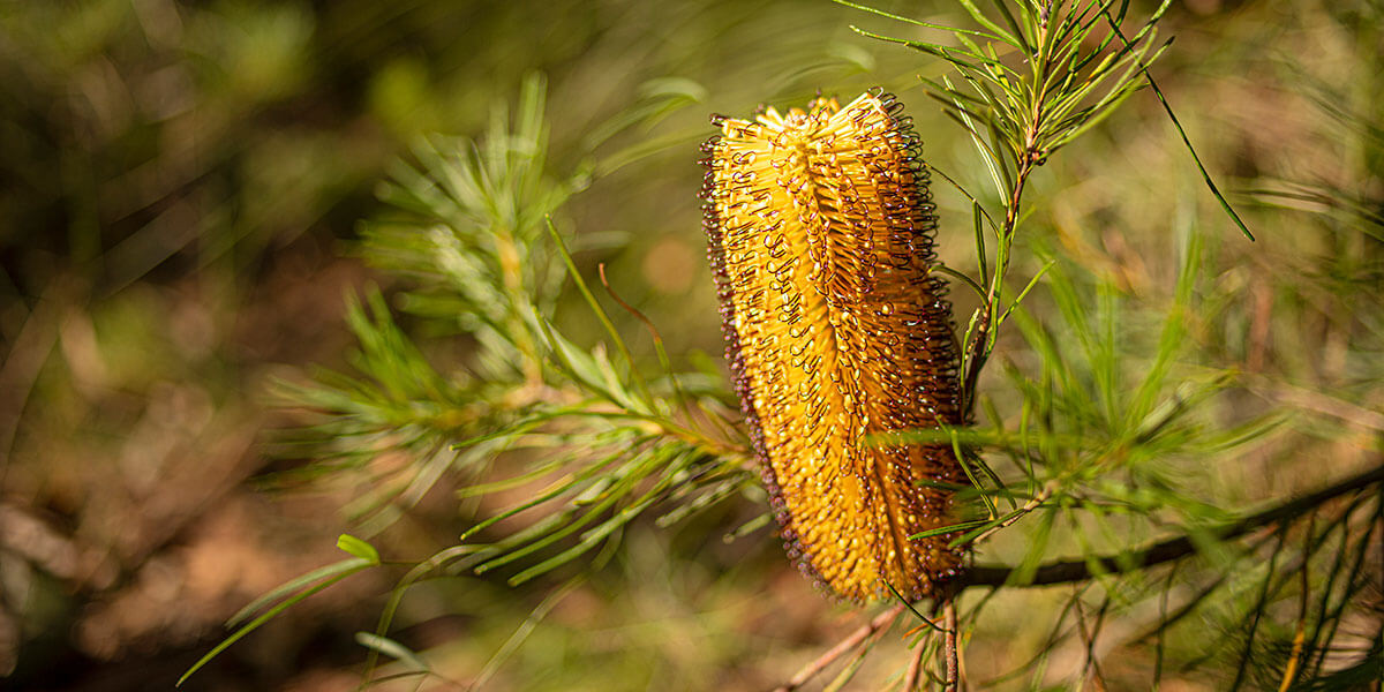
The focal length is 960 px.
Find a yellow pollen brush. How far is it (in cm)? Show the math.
Position in the image: (840, 335)
Endpoints: (803, 111), (881, 593)
Size in pixels = sqrt((881 - 803)^2 + (593 - 111)^2) = 488 px
True size: about 12.0 cm
Depth = focal length * true size / size in pixels = 960 * 12.0 / 488 = 23.6 cm
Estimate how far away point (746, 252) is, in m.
0.236
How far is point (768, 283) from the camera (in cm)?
23.5
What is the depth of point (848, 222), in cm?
22.3
